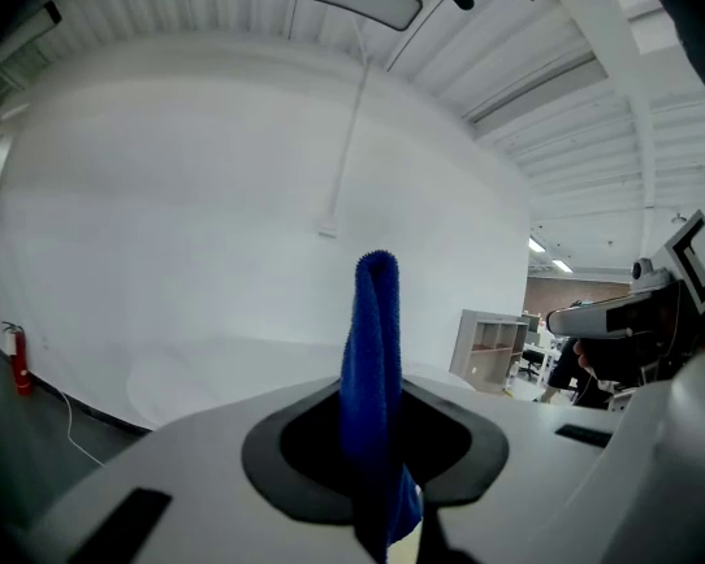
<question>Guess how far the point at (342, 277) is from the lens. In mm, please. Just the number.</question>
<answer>964</answer>
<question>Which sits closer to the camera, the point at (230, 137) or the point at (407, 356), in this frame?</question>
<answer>point at (230, 137)</answer>
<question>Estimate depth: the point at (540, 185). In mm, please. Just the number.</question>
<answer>1506</answer>
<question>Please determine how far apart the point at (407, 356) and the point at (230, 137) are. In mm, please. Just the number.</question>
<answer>1519</answer>
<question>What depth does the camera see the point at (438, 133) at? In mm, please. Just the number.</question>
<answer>1092</answer>
